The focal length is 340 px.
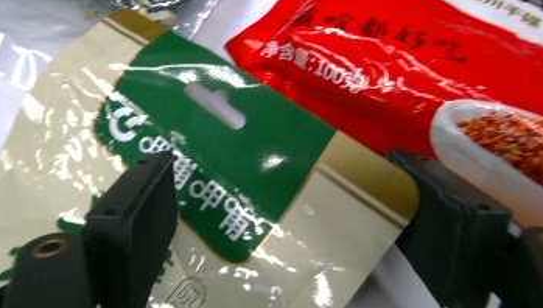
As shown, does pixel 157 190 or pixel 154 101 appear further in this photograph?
pixel 154 101

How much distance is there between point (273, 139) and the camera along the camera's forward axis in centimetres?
9.7

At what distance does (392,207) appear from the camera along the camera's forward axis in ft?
0.27

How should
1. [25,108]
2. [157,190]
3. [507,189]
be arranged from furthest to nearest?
[25,108]
[507,189]
[157,190]

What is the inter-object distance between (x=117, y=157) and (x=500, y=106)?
11.5 centimetres

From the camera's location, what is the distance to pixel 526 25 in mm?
118

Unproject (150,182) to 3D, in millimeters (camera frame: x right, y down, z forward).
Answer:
(-27, 6, 75)

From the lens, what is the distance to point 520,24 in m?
0.12

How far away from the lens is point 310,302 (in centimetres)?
8.8

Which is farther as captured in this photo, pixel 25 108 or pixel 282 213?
pixel 25 108

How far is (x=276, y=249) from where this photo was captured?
9.3 cm

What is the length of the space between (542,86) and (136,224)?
0.372 feet

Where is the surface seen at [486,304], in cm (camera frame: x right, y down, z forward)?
(4.3, 3.1, 7.2)

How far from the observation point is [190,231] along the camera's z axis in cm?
9.3

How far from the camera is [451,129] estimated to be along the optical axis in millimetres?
97

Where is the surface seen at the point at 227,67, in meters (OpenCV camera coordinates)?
(-0.014, -0.027, 0.106)

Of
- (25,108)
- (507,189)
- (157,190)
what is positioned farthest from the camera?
(25,108)

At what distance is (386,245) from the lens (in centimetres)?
8.5

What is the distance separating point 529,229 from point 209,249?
0.249 feet

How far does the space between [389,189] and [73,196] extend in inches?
4.07

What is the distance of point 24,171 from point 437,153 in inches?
5.66

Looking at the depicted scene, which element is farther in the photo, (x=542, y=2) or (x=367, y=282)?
(x=542, y=2)

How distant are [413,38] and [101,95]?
0.10 meters
